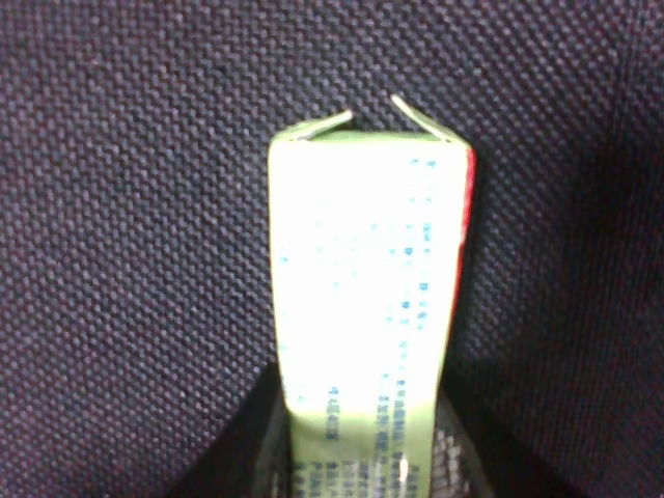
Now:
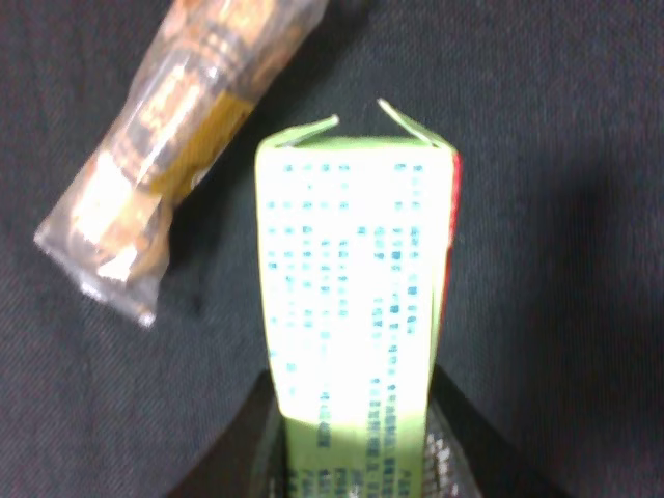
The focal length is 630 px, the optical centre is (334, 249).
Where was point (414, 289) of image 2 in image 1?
moved
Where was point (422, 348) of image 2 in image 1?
moved
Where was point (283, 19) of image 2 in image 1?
out of view
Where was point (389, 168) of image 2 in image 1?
moved
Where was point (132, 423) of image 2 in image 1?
out of view
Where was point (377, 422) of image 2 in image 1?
moved
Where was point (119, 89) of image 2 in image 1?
out of view
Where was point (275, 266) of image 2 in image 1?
moved
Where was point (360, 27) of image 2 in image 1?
out of view
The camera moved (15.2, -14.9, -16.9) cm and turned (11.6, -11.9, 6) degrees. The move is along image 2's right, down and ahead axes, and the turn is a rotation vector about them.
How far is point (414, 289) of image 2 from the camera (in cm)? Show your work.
Same point in image 1: it moved, so can't triangulate
Depth ≈ 9.2 cm
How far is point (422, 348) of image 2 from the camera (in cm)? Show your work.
Same point in image 1: it moved, so can't triangulate
Depth ≈ 9.6 cm
